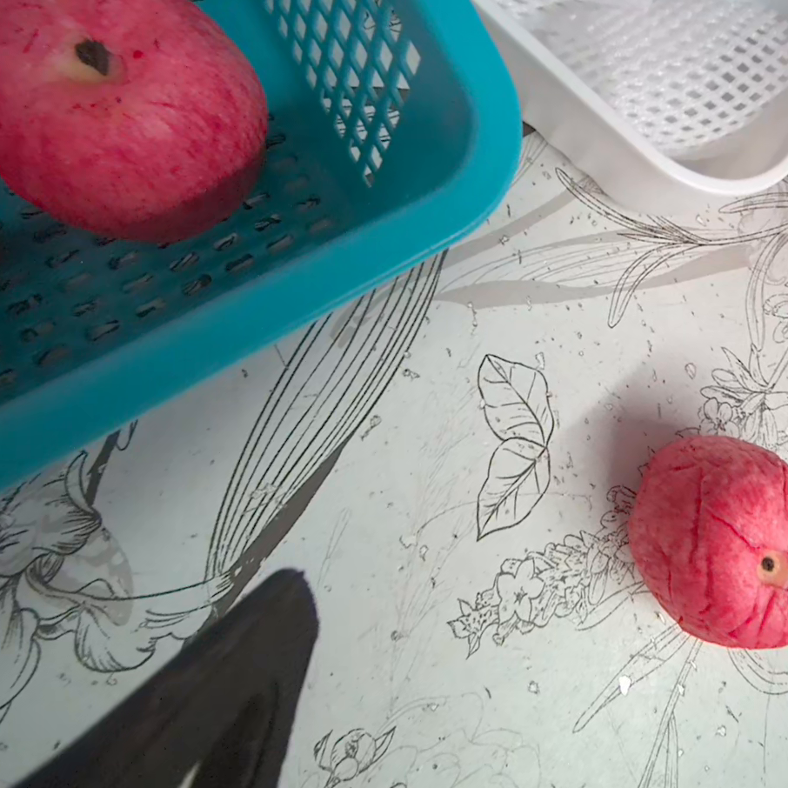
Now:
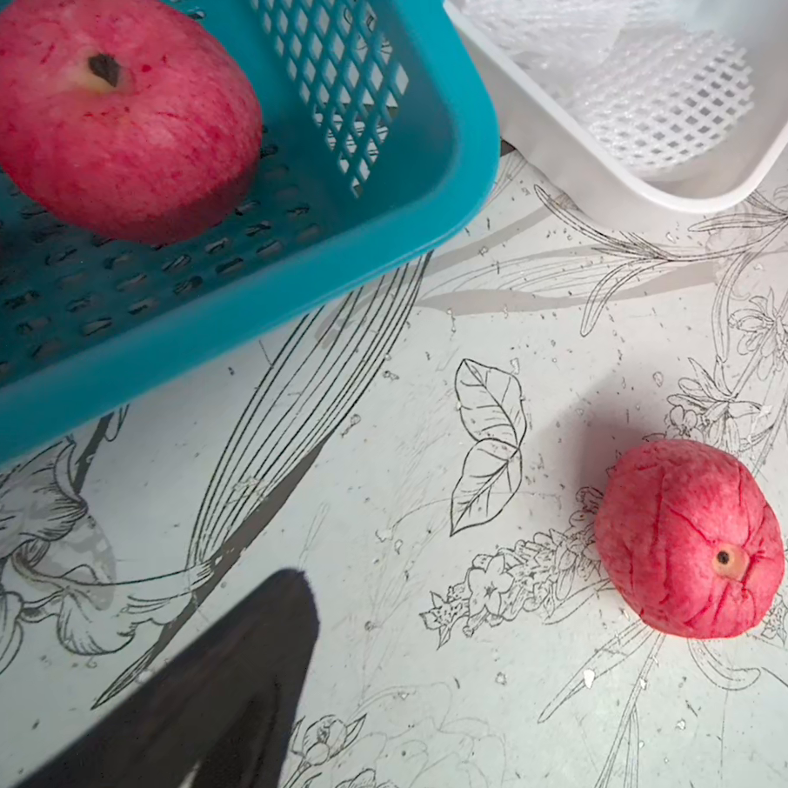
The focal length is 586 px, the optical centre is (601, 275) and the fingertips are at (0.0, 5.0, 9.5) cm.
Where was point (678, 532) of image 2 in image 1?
[720, 539]
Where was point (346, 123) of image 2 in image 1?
[355, 107]
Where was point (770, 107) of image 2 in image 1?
out of view
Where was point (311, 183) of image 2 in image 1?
[322, 173]
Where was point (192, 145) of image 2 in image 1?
[191, 137]
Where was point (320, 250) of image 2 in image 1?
[335, 245]
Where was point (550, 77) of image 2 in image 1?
[572, 51]
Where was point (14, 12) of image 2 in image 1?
out of view
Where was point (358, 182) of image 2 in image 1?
[371, 170]
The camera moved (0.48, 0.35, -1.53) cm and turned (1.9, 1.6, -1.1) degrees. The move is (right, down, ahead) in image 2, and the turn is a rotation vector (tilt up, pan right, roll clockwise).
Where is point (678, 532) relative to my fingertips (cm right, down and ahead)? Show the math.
In image 1: (720, 539)
Lens distortion: small
With the camera's turn undone = (720, 539) rotated by (-1.9, -1.6, 1.1) degrees = (699, 563)
Parallax in y = 563 - 532 = 31 px
Pixels from centre = 563 - 275 = 288 px
Depth = (focal length * move down - pixels from centre * move ahead) / parallax = (586 * 0.35 - 288 * (-1.53)) / 31 = (205.1 - (-440.64)) / 31 = 645.74 / 31 = 20.8 cm
Right of the camera ≈ 2.7 cm
Down from the camera ≈ 8.6 cm
Offset = (right, down, depth) - fingertips = (2.7, 8.6, 20.8) - (0.0, 5.0, 9.5) = (2.7, 3.6, 11.3) cm
Would closing now pinch that exact spot? no
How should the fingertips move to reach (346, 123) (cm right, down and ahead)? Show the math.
In image 1: (355, 107)
Lens distortion: small
With the camera's turn undone = (355, 107) rotated by (-1.9, -1.6, 1.1) degrees = (341, 121)
Parallax in x = 341 - 346 = -5 px, too small to triangulate
Depth ≈ 21.6 cm
Right of the camera ≈ -9.4 cm
Down from the camera ≈ -5.3 cm
Offset = (right, down, depth) - fingertips = (-9.4, -5.3, 21.6) - (0.0, 5.0, 9.5) = (-9.4, -10.3, 12.1) cm
Would closing now pinch that exact spot? no
